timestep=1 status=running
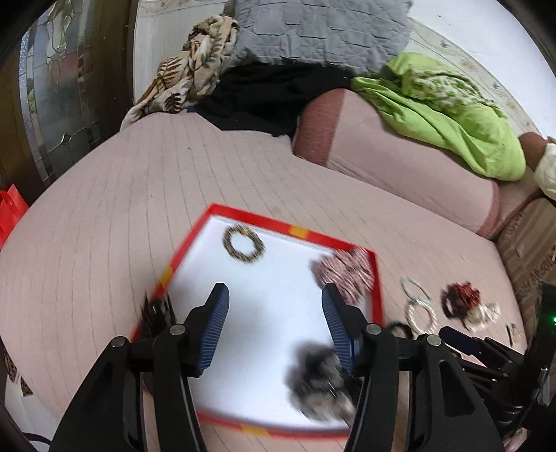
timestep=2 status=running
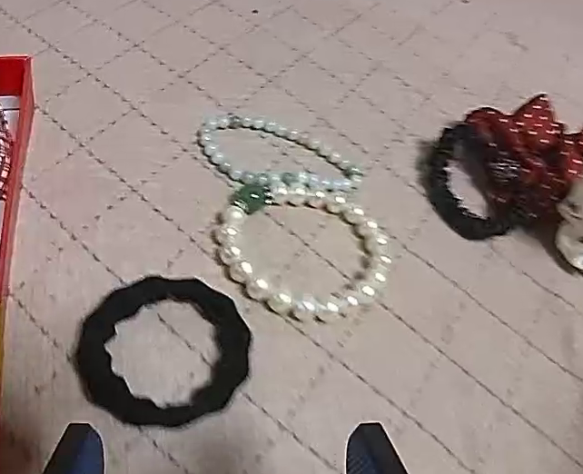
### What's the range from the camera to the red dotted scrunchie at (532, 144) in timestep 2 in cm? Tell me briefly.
About 27.0 cm.

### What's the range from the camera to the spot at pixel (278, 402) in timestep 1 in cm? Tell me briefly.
It's roughly 16.5 cm from the lens.

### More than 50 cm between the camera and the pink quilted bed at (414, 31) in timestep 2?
no

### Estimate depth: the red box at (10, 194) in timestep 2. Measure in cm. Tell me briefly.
About 17.6 cm.

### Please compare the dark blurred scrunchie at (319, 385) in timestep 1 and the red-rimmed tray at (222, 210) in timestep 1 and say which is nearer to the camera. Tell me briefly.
the dark blurred scrunchie

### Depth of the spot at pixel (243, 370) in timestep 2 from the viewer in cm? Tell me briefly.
Roughly 18.3 cm.

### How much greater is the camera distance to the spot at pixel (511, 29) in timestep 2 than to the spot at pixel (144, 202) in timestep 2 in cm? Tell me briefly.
Roughly 18.3 cm farther from the camera.

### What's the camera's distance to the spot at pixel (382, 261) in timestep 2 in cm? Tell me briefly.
Approximately 22.4 cm.

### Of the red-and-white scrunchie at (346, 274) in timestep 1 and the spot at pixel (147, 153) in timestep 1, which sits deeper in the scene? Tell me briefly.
My answer is the spot at pixel (147, 153) in timestep 1.

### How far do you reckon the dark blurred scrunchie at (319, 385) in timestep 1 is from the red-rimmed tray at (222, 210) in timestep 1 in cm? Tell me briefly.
I'd say 26.1 cm.

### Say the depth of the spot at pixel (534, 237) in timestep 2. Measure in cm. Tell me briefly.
It's roughly 26.4 cm from the lens.

